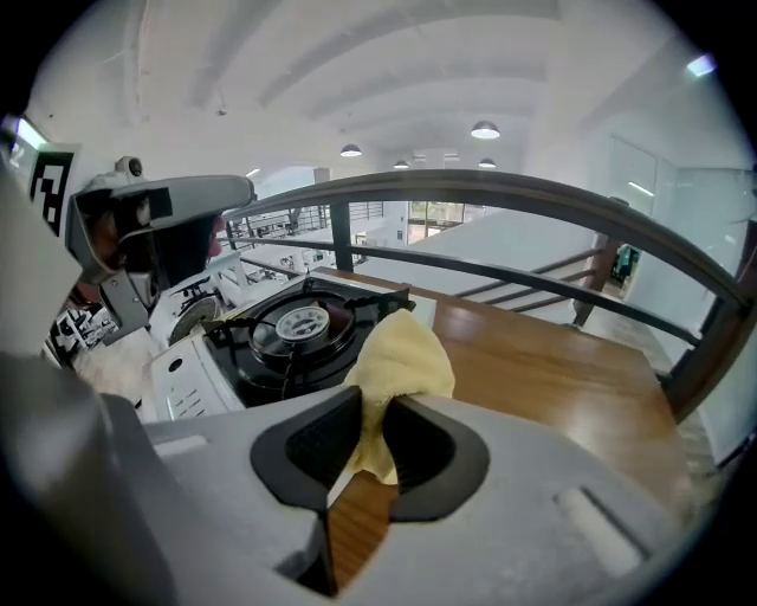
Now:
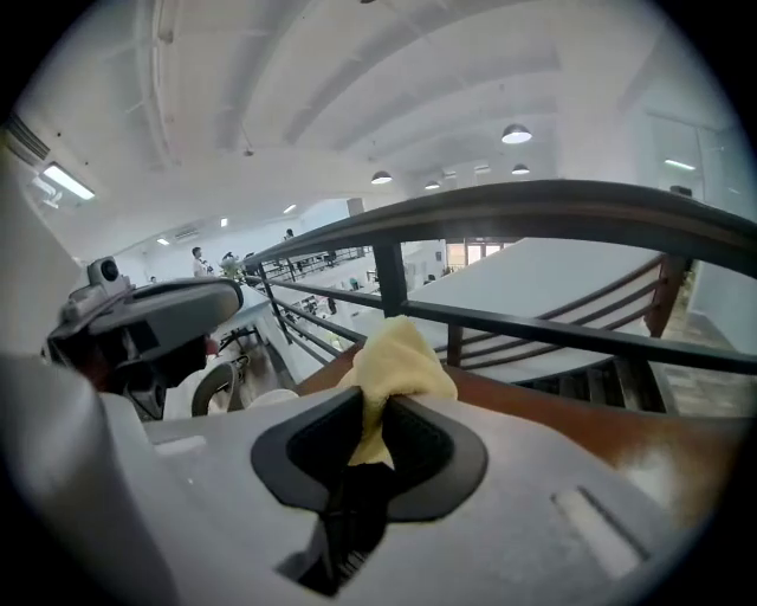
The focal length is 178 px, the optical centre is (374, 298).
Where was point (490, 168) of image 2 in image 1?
[459, 157]
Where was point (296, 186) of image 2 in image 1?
[263, 150]
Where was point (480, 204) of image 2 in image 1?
[391, 181]
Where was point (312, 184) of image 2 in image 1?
[281, 149]
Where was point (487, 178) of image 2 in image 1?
[455, 166]
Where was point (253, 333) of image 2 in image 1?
[214, 295]
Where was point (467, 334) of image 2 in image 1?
hidden
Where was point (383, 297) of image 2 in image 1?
[335, 241]
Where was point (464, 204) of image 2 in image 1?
[382, 181]
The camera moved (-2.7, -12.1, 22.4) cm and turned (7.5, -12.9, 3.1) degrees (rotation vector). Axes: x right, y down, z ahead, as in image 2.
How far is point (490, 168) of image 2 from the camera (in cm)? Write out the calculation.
Match in image 1: (459, 157)
Lens distortion: too large to triangulate
Depth ≈ 398.1 cm
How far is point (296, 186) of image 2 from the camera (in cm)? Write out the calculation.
Match in image 1: (263, 150)
Lens distortion: too large to triangulate
Depth ≈ 409.9 cm
